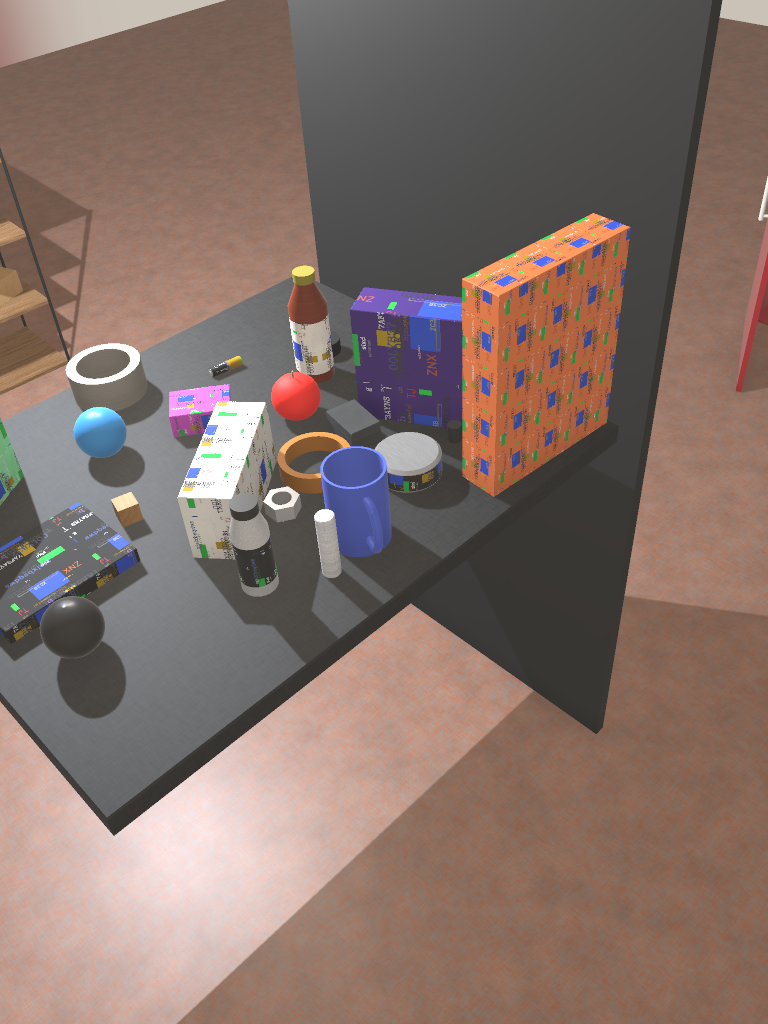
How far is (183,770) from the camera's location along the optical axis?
91.1cm

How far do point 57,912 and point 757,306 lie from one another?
2.026 metres

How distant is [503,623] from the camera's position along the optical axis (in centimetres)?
180.0

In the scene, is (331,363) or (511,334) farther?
(331,363)

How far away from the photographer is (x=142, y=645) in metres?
1.013

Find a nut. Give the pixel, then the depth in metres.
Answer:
[285, 499], 1.164 metres

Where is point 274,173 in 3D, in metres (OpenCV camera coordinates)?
(-0.434, -1.341, 3.763)

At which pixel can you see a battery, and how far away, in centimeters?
[225, 366], 138.3 centimeters

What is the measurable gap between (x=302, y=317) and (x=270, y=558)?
1.323ft

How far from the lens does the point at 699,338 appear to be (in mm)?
2718

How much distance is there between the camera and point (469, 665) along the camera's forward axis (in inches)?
74.72

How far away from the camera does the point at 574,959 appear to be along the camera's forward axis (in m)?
1.465

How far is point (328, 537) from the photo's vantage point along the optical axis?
3.368 ft

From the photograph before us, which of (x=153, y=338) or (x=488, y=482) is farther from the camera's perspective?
(x=153, y=338)

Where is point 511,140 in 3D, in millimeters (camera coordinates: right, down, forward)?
(161, -469, 1199)

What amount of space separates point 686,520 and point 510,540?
705 millimetres

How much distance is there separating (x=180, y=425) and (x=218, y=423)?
15.0 cm

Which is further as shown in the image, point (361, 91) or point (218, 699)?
point (361, 91)

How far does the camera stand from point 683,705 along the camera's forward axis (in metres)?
1.798
